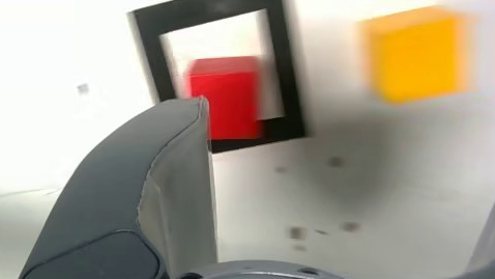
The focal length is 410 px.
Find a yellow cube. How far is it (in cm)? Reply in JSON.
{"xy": [416, 46], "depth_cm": 20.3}
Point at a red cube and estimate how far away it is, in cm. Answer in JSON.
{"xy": [228, 81], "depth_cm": 22.3}
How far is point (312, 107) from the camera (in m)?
0.266
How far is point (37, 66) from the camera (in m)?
0.274
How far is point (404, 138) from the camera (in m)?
0.268
